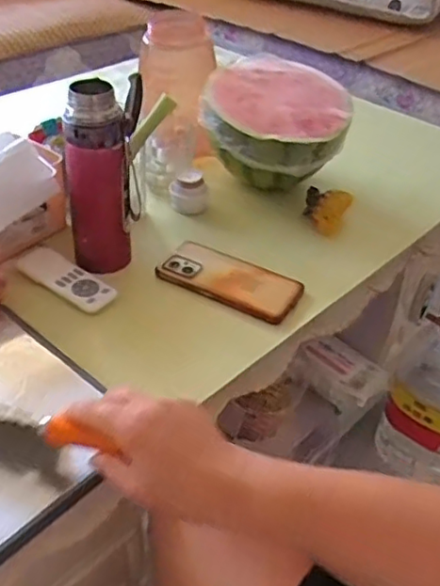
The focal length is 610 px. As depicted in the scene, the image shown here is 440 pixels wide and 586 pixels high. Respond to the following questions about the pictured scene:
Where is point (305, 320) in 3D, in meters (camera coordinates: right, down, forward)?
(0.093, 0.029, 0.675)

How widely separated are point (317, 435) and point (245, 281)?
0.36 m

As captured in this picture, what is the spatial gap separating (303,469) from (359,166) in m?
0.75

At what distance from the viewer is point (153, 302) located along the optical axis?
687 mm

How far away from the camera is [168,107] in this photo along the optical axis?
73.3 cm

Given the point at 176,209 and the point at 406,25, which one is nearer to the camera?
the point at 176,209

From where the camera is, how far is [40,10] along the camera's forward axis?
1.80 m

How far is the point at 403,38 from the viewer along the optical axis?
5.845 ft

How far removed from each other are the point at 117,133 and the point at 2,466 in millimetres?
345

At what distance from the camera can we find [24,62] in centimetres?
156.2

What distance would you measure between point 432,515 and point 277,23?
1.92m

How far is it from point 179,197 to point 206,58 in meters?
0.21

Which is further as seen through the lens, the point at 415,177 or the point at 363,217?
the point at 415,177

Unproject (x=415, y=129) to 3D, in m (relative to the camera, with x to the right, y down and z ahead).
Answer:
(0.332, -0.278, 1.038)

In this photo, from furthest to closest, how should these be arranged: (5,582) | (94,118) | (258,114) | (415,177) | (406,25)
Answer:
(406,25), (415,177), (258,114), (94,118), (5,582)

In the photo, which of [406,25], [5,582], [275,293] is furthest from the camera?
[406,25]

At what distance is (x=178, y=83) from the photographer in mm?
843

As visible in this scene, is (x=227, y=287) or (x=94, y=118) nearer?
(x=94, y=118)

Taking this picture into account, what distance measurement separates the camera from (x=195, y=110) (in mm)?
859

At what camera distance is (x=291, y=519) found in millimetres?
418

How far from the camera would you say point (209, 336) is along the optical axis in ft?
2.14

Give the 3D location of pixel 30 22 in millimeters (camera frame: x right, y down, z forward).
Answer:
(-557, -798, 1762)

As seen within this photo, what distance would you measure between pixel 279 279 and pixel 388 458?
0.54m
